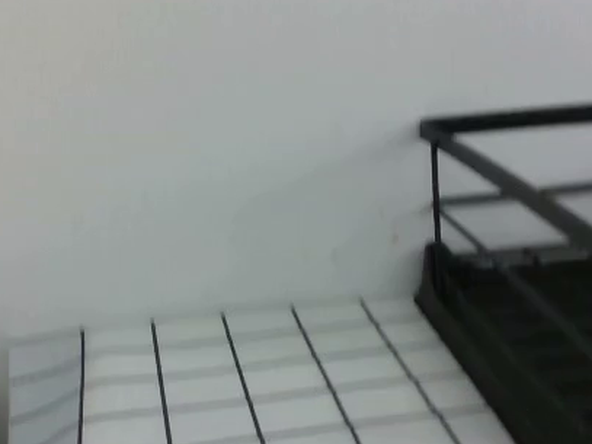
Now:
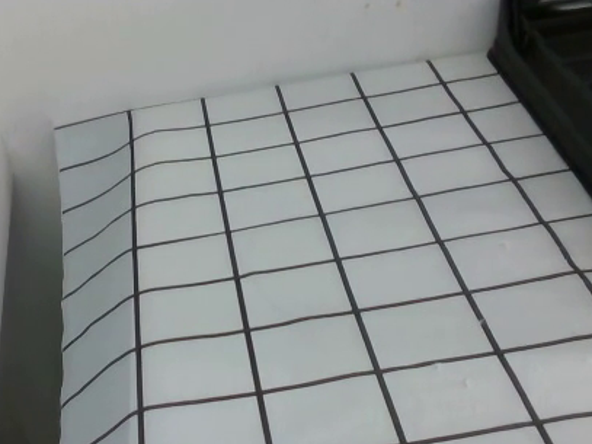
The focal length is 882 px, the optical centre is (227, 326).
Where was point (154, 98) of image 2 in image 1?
[107, 317]
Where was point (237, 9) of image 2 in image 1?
[189, 246]
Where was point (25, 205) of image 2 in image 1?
out of view
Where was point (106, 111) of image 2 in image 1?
[60, 326]
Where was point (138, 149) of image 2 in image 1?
[89, 364]
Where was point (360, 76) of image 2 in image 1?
[299, 310]
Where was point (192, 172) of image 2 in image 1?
[139, 389]
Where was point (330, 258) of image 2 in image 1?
out of view
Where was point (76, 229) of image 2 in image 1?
[22, 439]
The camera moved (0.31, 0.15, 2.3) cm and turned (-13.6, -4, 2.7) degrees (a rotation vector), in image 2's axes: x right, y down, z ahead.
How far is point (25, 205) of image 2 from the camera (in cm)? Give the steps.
Same point in image 1: out of view, so can't triangulate
Depth by eye ≈ 61.1 cm
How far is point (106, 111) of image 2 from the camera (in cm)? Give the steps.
Same point in image 1: (60, 326)
Lens distortion: small
Without the rotation = (60, 326) rotated by (13.6, 4, -2.7) degrees = (115, 120)
Shift in x = 115 - 106 = 9 px, too small to triangulate
Depth by eye ≈ 57.7 cm
